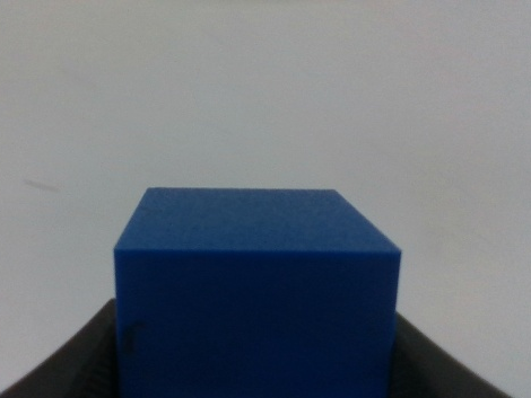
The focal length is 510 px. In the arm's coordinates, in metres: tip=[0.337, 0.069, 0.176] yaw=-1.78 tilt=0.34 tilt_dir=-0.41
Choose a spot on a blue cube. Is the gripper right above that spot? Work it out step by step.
Blue cube: pixel (257, 270)
Where the gripper would land: (242, 343)
Gap right in the picture ≈ 0.000 m
Gap up in the picture ≈ 0.021 m
Picture right, in the arm's axes = (cos(yaw), sin(yaw)) = (cos(-1.78), sin(-1.78)) = (-0.208, -0.978)
Picture up, in the arm's axes = (-sin(yaw), cos(yaw)) = (0.978, -0.208)
Move = gap right * picture right + gap up * picture up = 0.000 * (-0.208, -0.978) + 0.021 * (0.978, -0.208) = (0.021, -0.004) m
Target = tip + move = (0.337, 0.069) + (0.021, -0.004) = (0.358, 0.065) m
Length of the move = sqrt(0.021^2 + (-0.004)^2) = 0.021 m
Lined up (within 0.02 m)? 0.021 >= 0.02, so no
